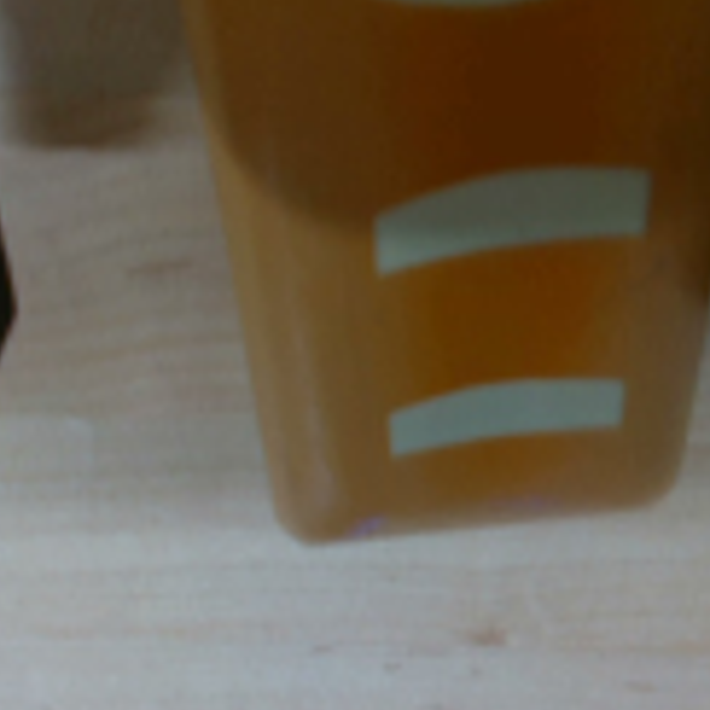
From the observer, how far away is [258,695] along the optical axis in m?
0.135

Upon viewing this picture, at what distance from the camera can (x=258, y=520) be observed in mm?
114

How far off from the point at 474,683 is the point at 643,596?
3.2 cm

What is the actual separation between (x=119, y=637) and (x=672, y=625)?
0.096 m

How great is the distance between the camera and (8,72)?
0.269 feet

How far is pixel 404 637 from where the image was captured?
0.416ft

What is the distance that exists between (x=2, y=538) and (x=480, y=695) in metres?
0.085

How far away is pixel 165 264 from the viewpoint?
0.302 ft

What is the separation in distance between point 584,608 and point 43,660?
0.314 feet

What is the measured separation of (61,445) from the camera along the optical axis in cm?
10.7

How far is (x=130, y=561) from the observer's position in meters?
0.119

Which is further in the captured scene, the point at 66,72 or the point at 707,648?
the point at 707,648

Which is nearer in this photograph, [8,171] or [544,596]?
[8,171]

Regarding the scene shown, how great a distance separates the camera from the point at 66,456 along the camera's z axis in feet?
0.354

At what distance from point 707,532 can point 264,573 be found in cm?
7.1

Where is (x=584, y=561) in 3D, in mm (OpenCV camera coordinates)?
(37, 25, 117)

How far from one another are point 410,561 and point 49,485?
5.7 cm

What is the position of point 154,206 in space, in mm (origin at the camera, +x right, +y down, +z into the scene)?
(-25, -14, 89)

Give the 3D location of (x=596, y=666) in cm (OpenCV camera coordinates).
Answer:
(4.3, 4.2, 13.0)

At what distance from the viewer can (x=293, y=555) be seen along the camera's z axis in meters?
0.117
